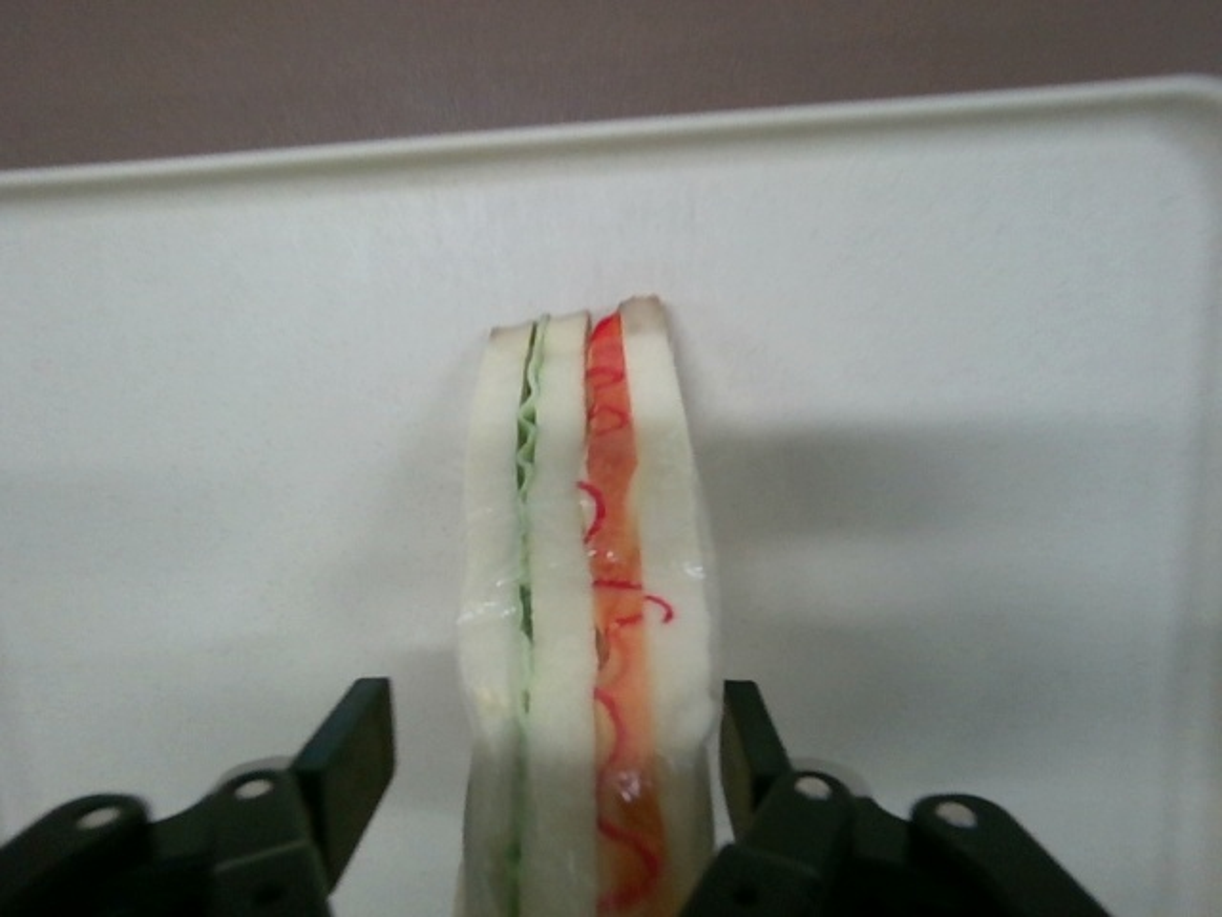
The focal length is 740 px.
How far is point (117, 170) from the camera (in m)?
0.196
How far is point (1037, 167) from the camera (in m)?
0.185
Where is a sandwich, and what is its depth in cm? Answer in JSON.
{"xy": [583, 612], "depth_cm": 14.4}
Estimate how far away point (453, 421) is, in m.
0.203
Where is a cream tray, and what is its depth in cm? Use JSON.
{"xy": [955, 383], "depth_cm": 19.6}
